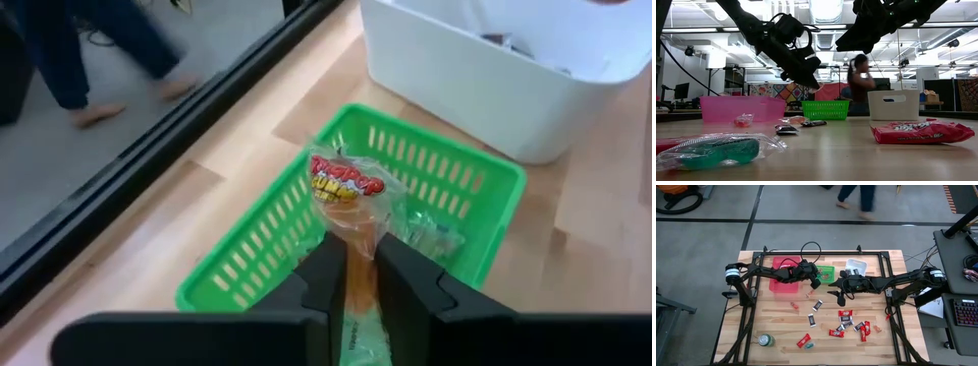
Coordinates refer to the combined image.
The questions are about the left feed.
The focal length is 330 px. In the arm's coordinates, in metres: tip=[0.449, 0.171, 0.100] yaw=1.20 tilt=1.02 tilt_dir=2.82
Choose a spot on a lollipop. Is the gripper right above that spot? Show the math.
Lollipop: pixel (347, 193)
Spot straight below the gripper: (359, 243)
Offset right in the picture ≈ -0.003 m
Offset up in the picture ≈ 0.005 m
Picture right, in the arm's axes = (cos(yaw), sin(yaw)) = (cos(1.20), sin(1.20)) = (0.362, 0.932)
Picture up, in the arm's axes = (-sin(yaw), cos(yaw)) = (-0.932, 0.362)
Move = offset right × picture right + offset up × picture up = -0.003 × (0.362, 0.932) + 0.005 × (-0.932, 0.362) = (-0.006, -0.001) m
New position = tip + move = (0.449, 0.171) + (-0.006, -0.001) = (0.443, 0.170) m
Distance to move = √((-0.006)² + (-0.001)²) = 0.006 m
Lined up (within 0.02 m)? 0.006 < 0.02, so yes
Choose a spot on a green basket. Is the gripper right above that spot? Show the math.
Green basket: pixel (255, 266)
Spot straight below the gripper: (359, 243)
Offset right in the picture ≈ -0.056 m
Offset up in the picture ≈ 0.025 m, ignoring height (the point only appears below the landing spot because of the viewpoint)
Picture right, in the arm's axes = (cos(yaw), sin(yaw)) = (cos(1.20), sin(1.20)) = (0.362, 0.932)
Picture up, in the arm's axes = (-sin(yaw), cos(yaw)) = (-0.932, 0.362)
Move = offset right × picture right + offset up × picture up = -0.056 × (0.362, 0.932) + 0.025 × (-0.932, 0.362) = (-0.044, -0.043) m
New position = tip + move = (0.449, 0.171) + (-0.044, -0.043) = (0.405, 0.128) m
Distance to move = √((-0.044)² + (-0.043)²) = 0.062 m
Lined up (within 0.02 m)? 0.062 ≥ 0.02, so no
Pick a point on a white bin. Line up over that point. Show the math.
White bin: pixel (479, 85)
Spot straight below the gripper: (359, 243)
Offset right in the picture ≈ 0.087 m
Offset up in the picture ≈ 0.137 m
Picture right, in the arm's axes = (cos(yaw), sin(yaw)) = (cos(1.20), sin(1.20)) = (0.362, 0.932)
Picture up, in the arm's axes = (-sin(yaw), cos(yaw)) = (-0.932, 0.362)
Move = offset right × picture right + offset up × picture up = 0.087 × (0.362, 0.932) + 0.137 × (-0.932, 0.362) = (-0.096, 0.131) m
New position = tip + move = (0.449, 0.171) + (-0.096, 0.131) = (0.353, 0.302) m
Distance to move = √((-0.096)² + 0.131²) = 0.162 m
Already lined up (within 0.02 m)? 0.162 ≥ 0.02, so no
